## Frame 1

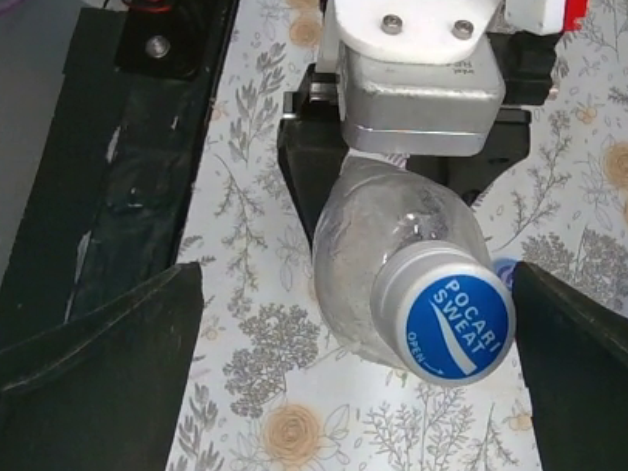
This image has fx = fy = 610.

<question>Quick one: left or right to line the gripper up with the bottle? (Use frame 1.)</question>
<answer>right</answer>
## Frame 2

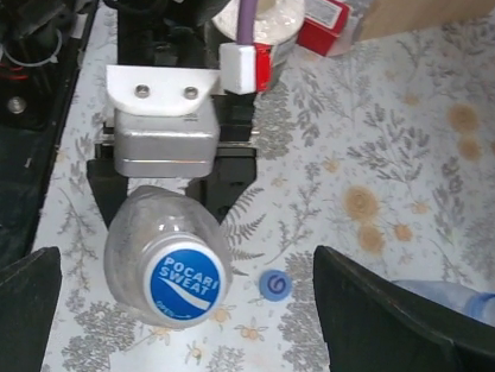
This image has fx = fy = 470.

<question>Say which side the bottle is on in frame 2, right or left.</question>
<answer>left</answer>
